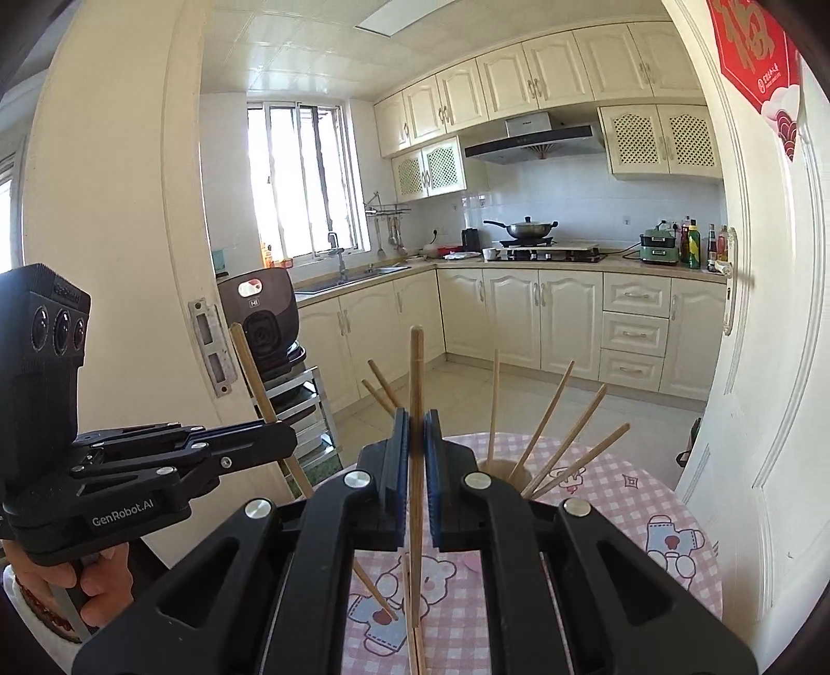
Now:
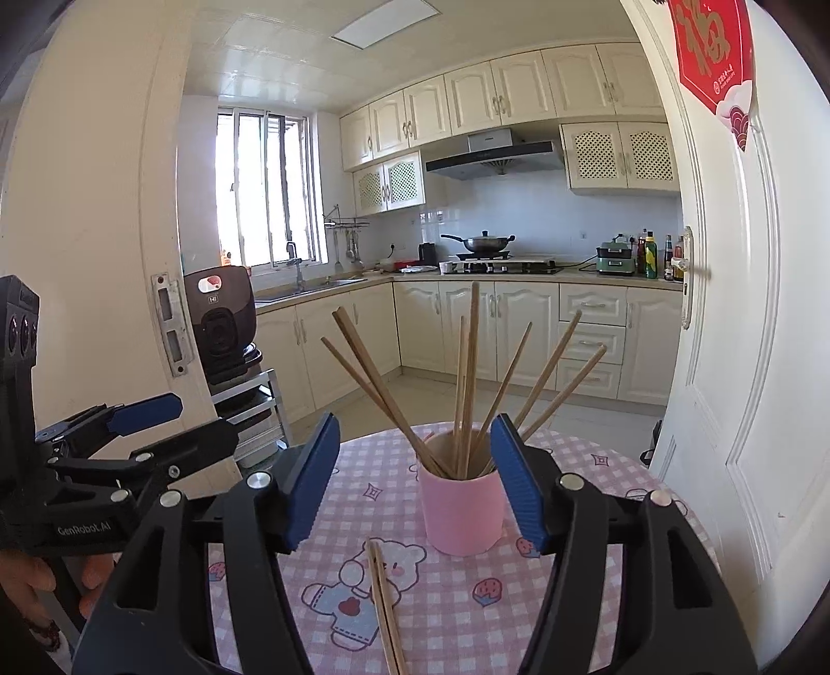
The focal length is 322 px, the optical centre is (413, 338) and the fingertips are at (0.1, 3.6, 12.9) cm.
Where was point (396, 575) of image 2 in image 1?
[426, 588]
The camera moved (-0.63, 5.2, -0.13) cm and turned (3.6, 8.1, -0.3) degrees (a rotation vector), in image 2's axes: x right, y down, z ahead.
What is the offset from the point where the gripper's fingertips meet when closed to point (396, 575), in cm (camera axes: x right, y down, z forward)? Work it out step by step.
Same point in image 1: (426, 588)
Lens distortion: too large to triangulate
Estimated depth ≈ 24.1 cm
Right of the camera ≈ -1.6 cm
Down from the camera ≈ 22.2 cm
From the fingertips = (right, down, depth) - fingertips = (-1.6, 22.2, 24.1) - (0.1, 3.6, 12.9) = (-1.7, 18.6, 11.2) cm
Between the fingers? no
